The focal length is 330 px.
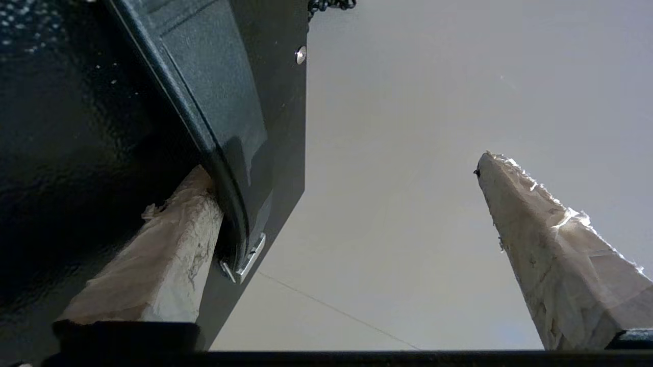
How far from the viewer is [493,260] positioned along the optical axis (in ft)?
1.26

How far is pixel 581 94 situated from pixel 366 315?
0.36 meters

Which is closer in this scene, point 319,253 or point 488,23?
point 488,23

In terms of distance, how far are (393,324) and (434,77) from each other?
0.32 m

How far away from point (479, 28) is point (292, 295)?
0.41 metres

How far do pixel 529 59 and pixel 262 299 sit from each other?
0.46 metres

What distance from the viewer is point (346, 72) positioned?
396 millimetres

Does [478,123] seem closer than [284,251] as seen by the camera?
Yes

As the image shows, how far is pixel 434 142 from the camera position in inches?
14.93

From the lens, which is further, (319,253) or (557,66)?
(319,253)

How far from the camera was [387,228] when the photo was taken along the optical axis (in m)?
0.42

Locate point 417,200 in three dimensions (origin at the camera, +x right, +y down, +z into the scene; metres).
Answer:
(0.109, 0.019, 0.398)

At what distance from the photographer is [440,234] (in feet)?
1.30

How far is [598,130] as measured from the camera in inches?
13.06

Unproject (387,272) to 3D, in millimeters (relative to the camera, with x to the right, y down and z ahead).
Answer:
(78, 114, 427)

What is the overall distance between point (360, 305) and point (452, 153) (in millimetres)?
234

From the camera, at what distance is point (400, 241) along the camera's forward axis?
1.359ft

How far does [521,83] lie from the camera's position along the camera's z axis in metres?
0.34

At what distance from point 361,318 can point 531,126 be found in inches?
12.48

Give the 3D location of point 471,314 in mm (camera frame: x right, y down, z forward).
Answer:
(177, 160, 403)

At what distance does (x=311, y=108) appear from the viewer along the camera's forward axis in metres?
0.42
